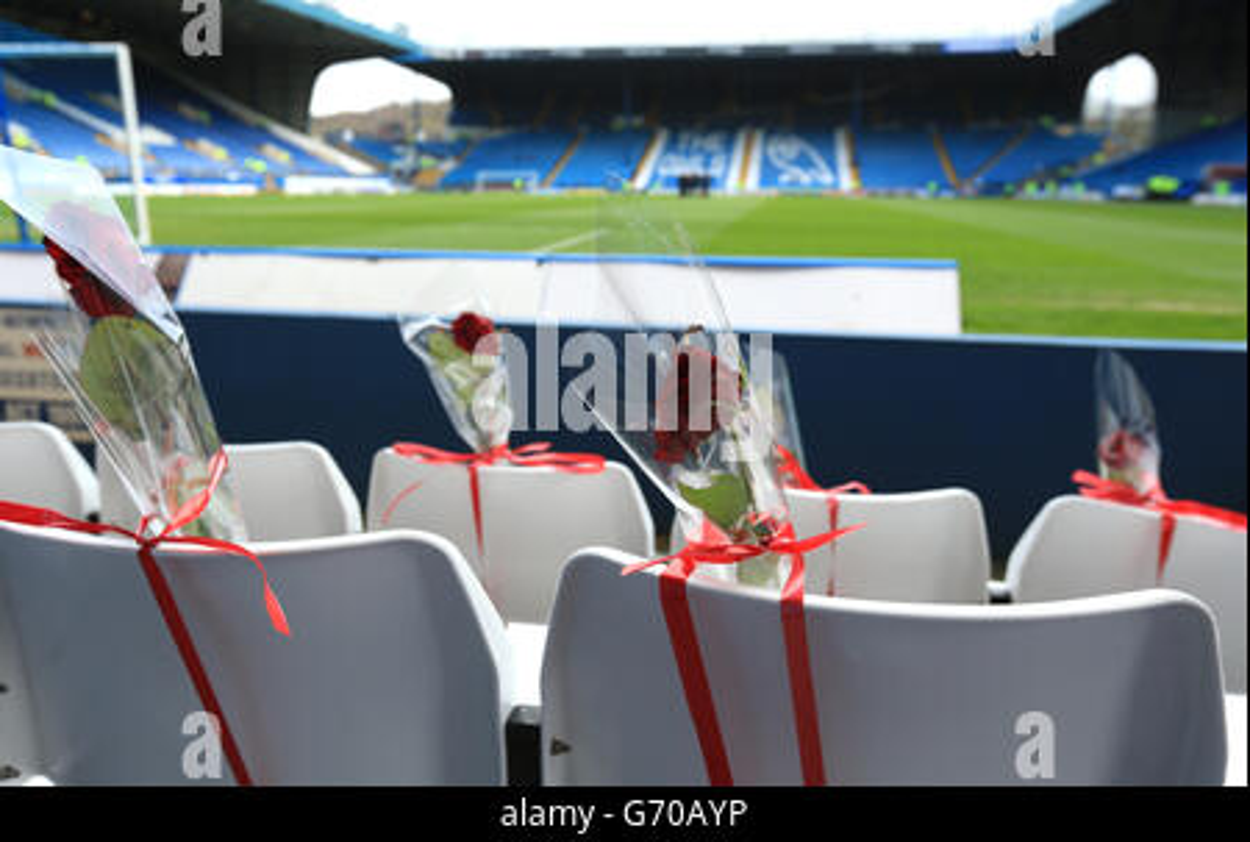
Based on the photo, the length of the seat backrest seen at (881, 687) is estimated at 40 centimetres.
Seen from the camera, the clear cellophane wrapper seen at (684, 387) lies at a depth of 75 centimetres.
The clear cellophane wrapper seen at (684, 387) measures 12 centimetres across.
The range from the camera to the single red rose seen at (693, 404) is 75 centimetres.
